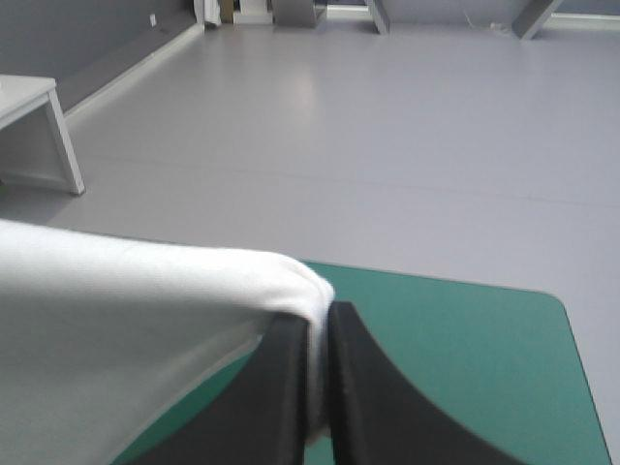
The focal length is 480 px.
- What's the distance to point (419, 366) from the camera position (cm)? Return JSON.
- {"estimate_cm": 68.9}
- Distance of point (438, 388) relative to point (419, 366) (cm)? Return JSON.
- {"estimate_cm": 4.0}
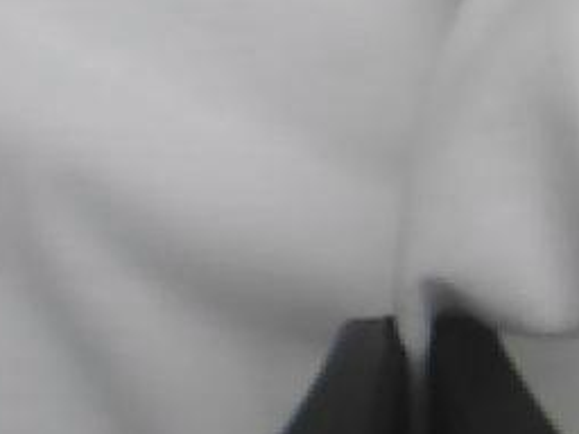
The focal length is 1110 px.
- What's the distance to point (62, 385) from the camera position (cm)? Return JSON.
- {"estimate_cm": 18.6}
- Distance of point (541, 387) relative to point (10, 105) (cm)? Return JSON.
- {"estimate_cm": 9.5}
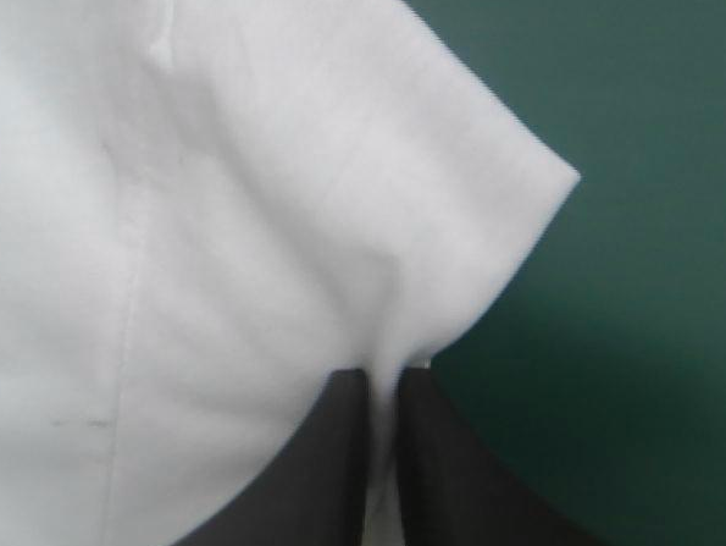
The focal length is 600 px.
- What's the distance to point (328, 486) from the camera position (cm)? Return JSON.
- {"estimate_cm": 7.9}
- Distance of point (672, 337) relative to point (205, 411) (cm)? Return JSON.
- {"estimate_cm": 9.6}
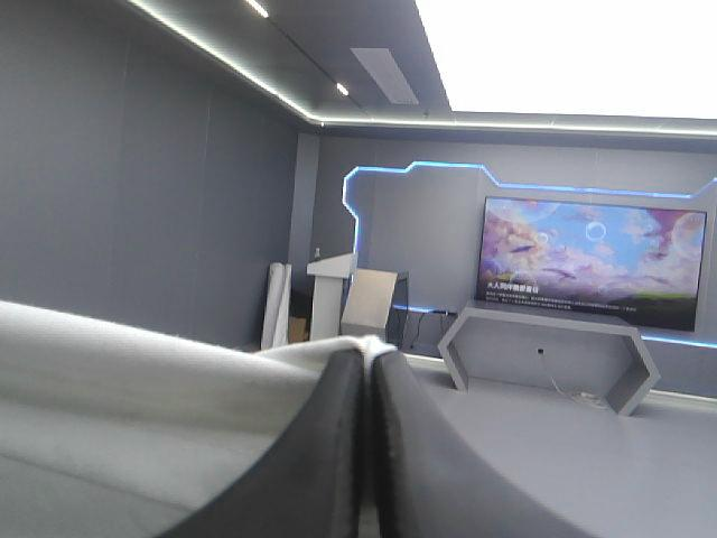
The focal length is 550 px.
- What's the distance to point (501, 501) from the camera position (cm)? Return JSON.
- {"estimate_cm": 6.8}
